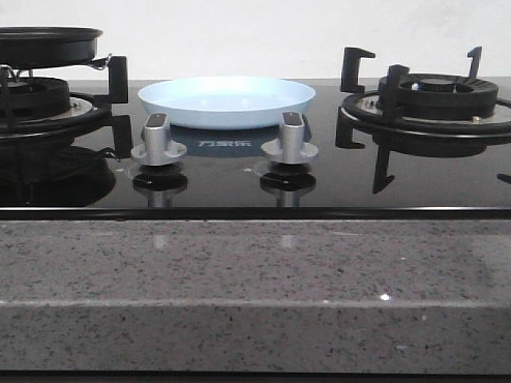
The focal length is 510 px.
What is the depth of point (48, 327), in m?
0.239
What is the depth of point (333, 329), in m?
0.236
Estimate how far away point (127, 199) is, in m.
0.871
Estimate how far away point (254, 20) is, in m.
0.753
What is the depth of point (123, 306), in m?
0.234
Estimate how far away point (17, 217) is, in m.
0.314
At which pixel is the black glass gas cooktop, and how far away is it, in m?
(223, 175), 0.849 m
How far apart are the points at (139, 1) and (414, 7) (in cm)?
40.3
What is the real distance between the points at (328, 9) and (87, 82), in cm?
38.0
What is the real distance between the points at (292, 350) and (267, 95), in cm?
41.0
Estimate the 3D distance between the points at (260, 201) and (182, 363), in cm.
63.4
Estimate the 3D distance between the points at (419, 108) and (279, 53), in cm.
34.0
